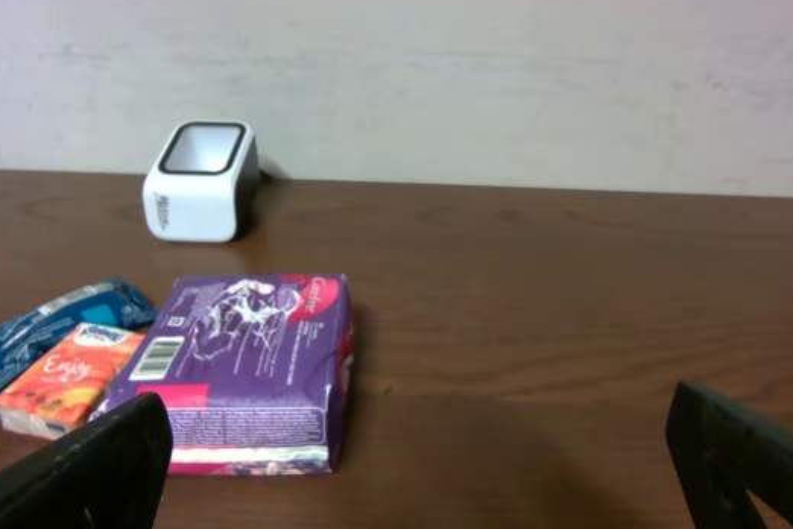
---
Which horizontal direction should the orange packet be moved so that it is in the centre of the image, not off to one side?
Right.

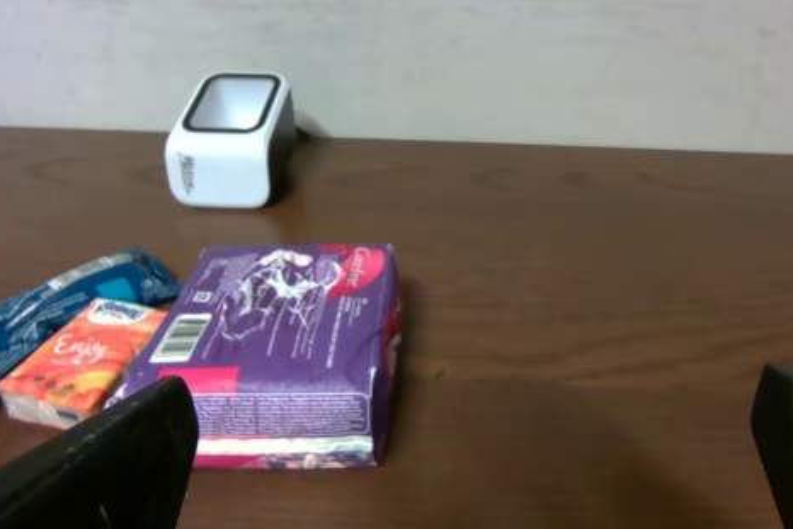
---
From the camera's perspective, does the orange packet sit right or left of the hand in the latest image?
Left.

